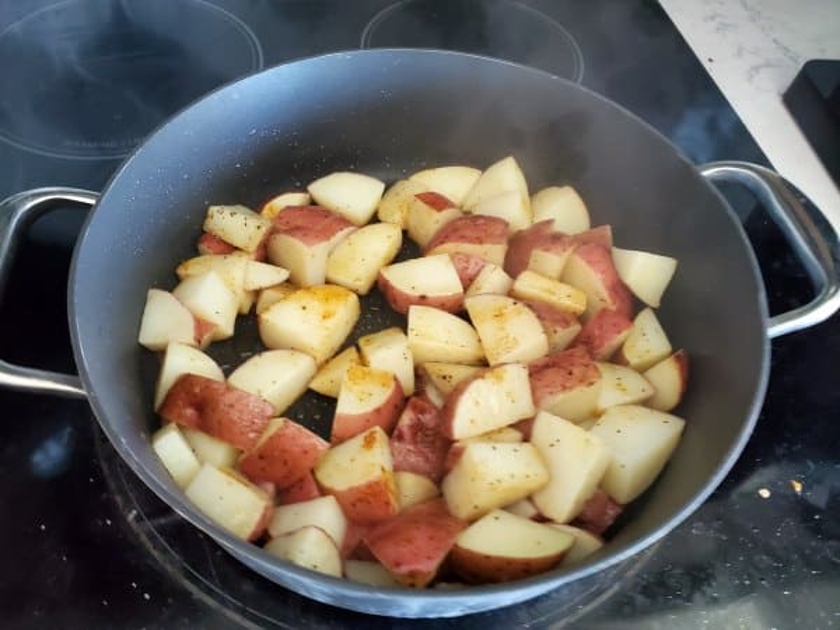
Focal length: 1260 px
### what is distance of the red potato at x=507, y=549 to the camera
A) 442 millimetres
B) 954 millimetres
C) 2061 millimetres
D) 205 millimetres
A) 442 millimetres

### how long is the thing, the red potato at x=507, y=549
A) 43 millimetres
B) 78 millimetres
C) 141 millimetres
A) 43 millimetres

